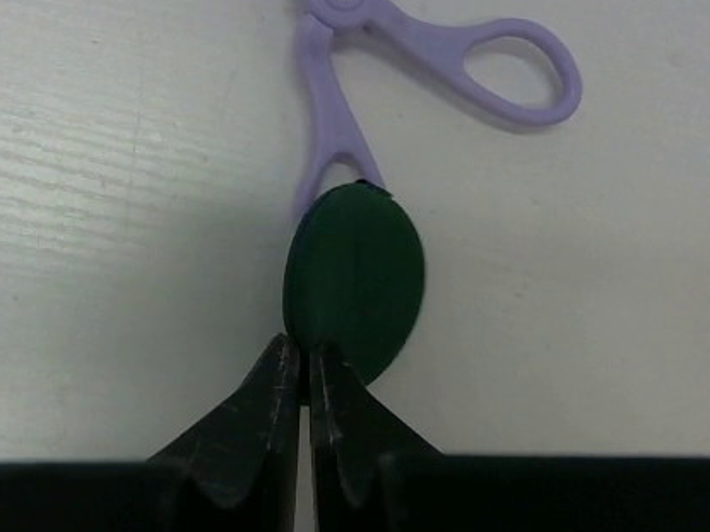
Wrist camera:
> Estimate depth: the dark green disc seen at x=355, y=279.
15.1 cm
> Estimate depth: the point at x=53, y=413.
14.6 cm
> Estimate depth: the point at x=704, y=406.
19.6 cm
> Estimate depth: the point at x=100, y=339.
14.8 cm
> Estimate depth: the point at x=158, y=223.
15.2 cm
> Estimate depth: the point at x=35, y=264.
14.4 cm
